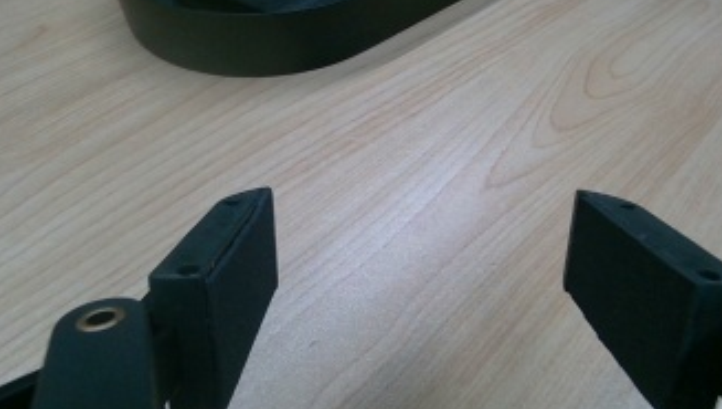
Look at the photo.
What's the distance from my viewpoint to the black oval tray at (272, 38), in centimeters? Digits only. 20.2
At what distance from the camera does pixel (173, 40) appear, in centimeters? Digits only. 21.0
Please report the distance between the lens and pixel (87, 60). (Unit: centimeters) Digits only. 22.5
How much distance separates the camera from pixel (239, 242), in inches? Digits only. 3.1
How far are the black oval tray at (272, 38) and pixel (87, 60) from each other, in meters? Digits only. 0.093
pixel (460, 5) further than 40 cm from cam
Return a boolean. False
